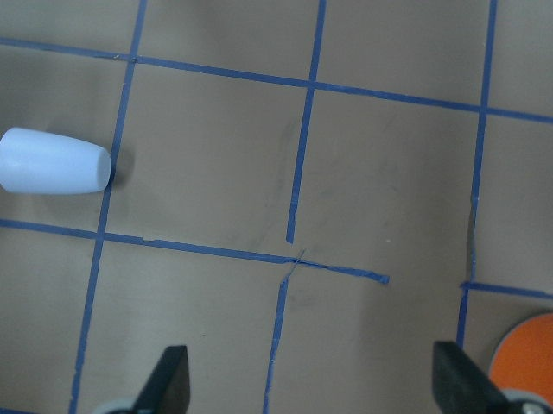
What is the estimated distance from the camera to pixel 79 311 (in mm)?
512

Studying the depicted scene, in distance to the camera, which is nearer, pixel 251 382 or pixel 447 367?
pixel 447 367

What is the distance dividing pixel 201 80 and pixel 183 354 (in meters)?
0.458

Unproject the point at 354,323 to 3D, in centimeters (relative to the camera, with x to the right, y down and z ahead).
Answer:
(10.0, 14.8, 51.8)

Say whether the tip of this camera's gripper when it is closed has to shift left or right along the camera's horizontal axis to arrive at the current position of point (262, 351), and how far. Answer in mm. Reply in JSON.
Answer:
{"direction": "left", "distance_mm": 32}

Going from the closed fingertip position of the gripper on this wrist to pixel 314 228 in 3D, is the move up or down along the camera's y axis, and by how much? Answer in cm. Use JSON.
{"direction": "up", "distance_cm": 3.2}

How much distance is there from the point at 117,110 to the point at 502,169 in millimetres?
519

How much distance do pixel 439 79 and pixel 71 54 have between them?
49.6 cm

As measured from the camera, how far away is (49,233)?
0.519 metres

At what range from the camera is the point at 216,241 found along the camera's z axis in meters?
0.521

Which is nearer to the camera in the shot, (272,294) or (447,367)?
(447,367)

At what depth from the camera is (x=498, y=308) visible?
20.59 inches

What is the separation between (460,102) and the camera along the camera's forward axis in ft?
1.780

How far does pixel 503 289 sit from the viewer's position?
0.525 metres

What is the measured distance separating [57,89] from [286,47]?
0.310 meters

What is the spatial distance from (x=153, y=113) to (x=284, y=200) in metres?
0.209

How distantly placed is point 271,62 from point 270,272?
281 mm

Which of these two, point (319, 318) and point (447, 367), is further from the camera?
point (319, 318)

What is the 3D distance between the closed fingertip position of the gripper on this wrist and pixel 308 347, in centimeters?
37.5

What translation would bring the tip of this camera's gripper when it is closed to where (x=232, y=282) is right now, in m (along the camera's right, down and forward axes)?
(-0.071, 0.038, 0.358)

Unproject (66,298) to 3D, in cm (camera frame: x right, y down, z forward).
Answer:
(-27.1, 11.6, 51.3)

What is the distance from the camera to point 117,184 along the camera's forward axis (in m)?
0.525

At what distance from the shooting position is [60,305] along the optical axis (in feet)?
1.679

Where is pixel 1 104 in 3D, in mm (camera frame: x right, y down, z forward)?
(-366, -138, 529)

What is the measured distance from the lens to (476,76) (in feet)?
1.789
